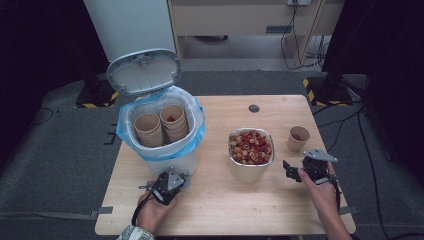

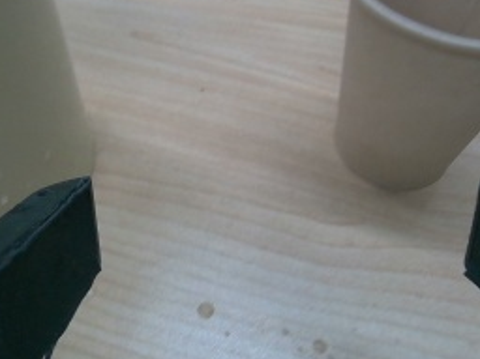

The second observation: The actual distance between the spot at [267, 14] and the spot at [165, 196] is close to 15.1 centimeters.
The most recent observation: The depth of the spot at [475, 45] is 10.8 centimeters.
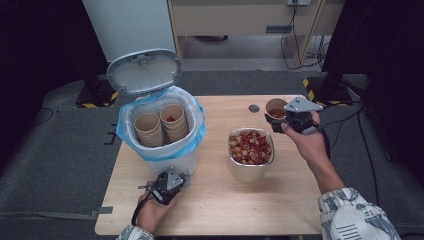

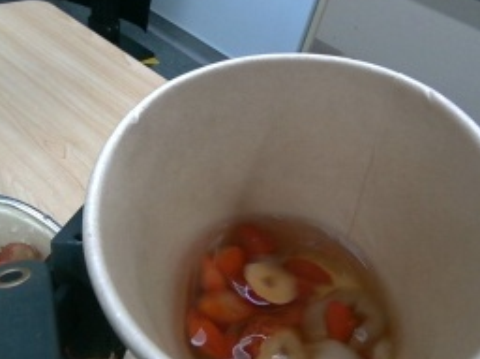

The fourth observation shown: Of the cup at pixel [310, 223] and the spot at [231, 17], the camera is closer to the cup at pixel [310, 223].
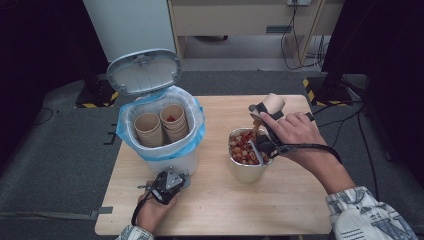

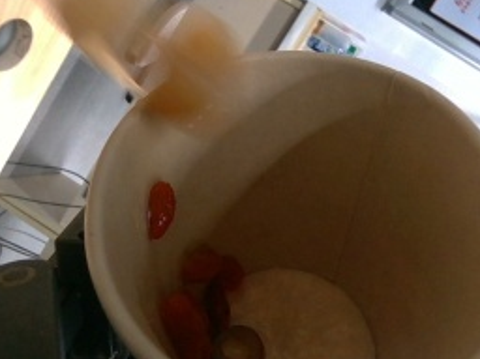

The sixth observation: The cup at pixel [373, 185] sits 11.4 centimeters from the camera.
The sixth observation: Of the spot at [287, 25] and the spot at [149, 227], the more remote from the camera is the spot at [287, 25].
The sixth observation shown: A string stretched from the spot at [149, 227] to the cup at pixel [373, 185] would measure 6.3 centimeters.
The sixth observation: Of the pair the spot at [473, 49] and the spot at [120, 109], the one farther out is the spot at [120, 109].
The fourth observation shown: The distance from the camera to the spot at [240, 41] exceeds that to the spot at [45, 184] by 130.3 centimeters.
